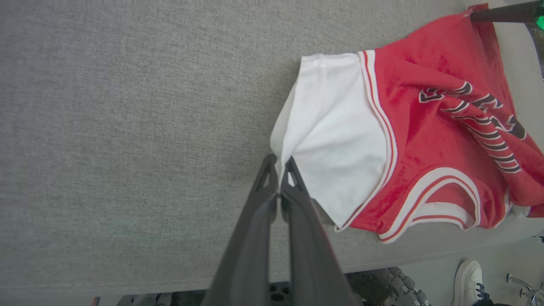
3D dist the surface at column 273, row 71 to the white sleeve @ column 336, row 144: 0.07 m
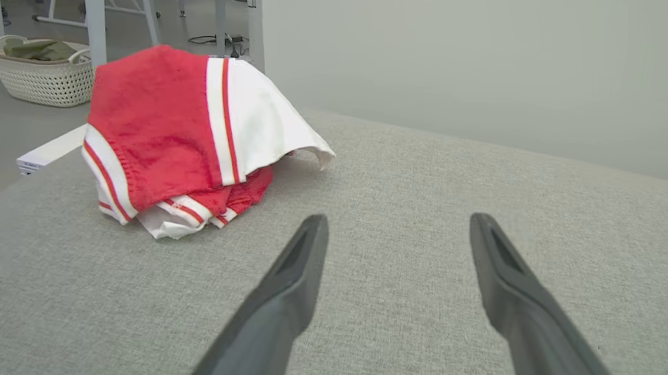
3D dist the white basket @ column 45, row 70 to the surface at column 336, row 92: 0.96 m
